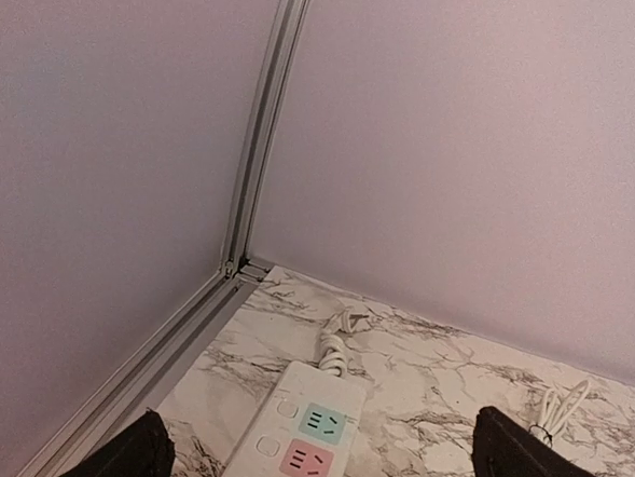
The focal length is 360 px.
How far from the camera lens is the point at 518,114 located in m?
0.418

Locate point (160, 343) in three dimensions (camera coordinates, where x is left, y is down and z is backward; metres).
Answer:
(0.175, 0.116, -0.368)

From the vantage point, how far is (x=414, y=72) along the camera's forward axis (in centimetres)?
43.4

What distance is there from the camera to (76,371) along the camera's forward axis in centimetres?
26.2

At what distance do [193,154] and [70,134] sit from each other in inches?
6.98

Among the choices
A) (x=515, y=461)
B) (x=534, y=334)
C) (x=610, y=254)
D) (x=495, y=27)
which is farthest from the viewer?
(x=534, y=334)

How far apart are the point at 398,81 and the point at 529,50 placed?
7.47 inches

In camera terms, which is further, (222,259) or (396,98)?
(222,259)

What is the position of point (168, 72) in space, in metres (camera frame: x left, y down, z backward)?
(0.128, -0.143, -0.276)

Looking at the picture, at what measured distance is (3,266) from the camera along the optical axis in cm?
16.9

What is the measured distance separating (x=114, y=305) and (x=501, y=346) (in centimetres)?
52.0

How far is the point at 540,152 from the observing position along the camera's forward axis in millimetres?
425

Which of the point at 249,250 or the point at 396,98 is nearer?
the point at 396,98

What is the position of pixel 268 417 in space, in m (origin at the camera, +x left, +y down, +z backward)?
(0.038, 0.141, -0.264)

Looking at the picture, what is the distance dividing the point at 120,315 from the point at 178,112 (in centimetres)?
20.5

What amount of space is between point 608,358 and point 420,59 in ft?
1.959

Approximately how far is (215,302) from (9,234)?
303 mm

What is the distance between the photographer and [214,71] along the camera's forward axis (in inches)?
13.61

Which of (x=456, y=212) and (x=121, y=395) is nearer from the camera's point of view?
(x=121, y=395)

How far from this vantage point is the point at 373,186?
49.7cm

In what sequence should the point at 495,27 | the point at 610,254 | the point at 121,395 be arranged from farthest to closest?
the point at 610,254, the point at 495,27, the point at 121,395

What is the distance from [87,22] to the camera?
0.171 metres

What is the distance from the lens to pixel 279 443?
9.57 inches
